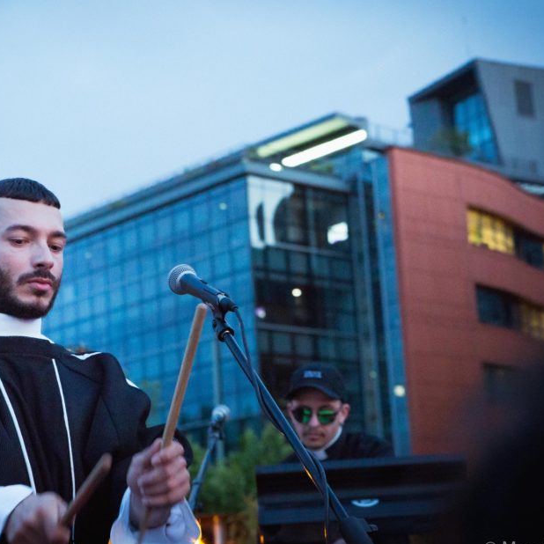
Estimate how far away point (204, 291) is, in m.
3.748
